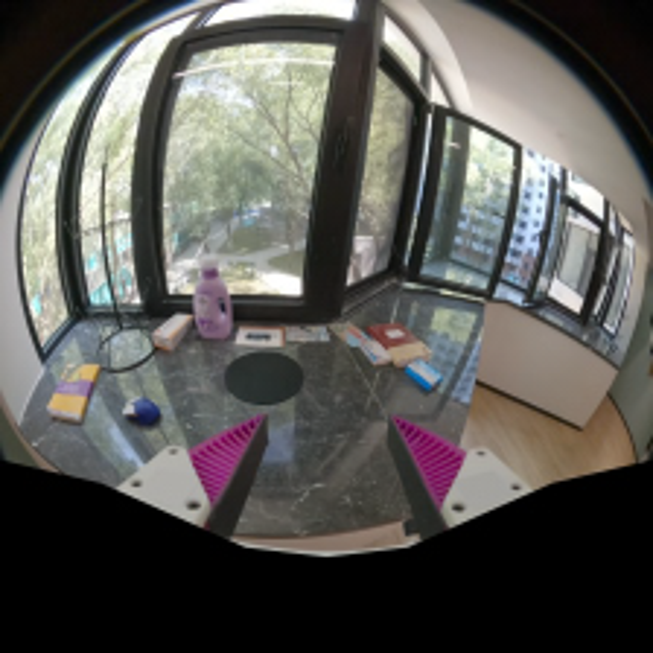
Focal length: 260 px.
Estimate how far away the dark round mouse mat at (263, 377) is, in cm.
72.5
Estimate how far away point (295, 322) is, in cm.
94.4
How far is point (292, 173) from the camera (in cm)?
69.6
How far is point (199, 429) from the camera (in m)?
0.488
